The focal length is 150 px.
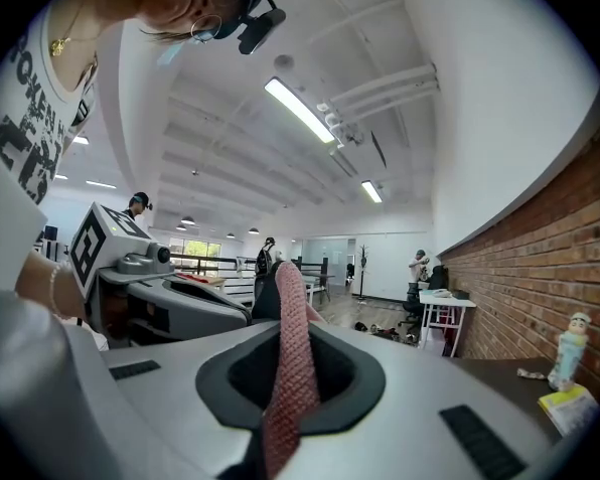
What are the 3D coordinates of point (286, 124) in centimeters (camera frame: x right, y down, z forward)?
(-24.0, -212.9, 238.4)

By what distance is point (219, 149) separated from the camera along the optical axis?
303.7cm

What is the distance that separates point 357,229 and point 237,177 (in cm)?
453.7

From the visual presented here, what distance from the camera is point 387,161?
9.397 feet

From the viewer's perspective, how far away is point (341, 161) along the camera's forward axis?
2538 mm

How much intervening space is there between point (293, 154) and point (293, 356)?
3809mm

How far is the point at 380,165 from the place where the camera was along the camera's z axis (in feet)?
8.332

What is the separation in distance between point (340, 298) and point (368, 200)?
3686mm

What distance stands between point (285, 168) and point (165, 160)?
334.1cm

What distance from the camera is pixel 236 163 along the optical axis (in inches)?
139.09

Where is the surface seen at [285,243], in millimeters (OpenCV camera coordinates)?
(-578, 119, 5946)

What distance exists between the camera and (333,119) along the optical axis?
1627mm

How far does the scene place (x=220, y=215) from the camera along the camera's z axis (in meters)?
5.646

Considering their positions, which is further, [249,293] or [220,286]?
[249,293]

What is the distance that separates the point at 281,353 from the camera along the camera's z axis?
0.236ft

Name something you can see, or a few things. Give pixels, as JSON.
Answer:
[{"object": "brick wall", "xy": [536, 260]}]

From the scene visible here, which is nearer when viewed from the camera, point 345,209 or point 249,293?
point 249,293

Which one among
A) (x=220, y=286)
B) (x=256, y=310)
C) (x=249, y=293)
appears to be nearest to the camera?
(x=256, y=310)
